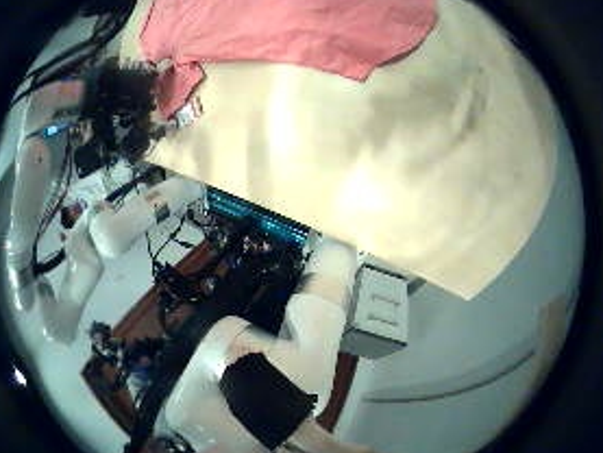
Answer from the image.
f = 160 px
The point at 292,138 is how far from the camera (cm)? Round it.
Answer: 23
i need the depth for the point at 253,199
Use cm. Round it.
Answer: 33
Is the point at 183,127 nearer the camera than the point at 327,299 is? Write 1 for yes and 0 for no.
Answer: 0
Seen from the camera, which is farther off, the point at 395,207 or the point at 410,268?
Answer: point at 410,268
Check whether the distance from the camera to the point at 177,255 exceeds 200 cm. Write 1 for yes and 0 for no.
Answer: 0
Based on this photo, what's the distance between the point at 177,255 and the point at 327,299 (cm)? Round it.
Answer: 181
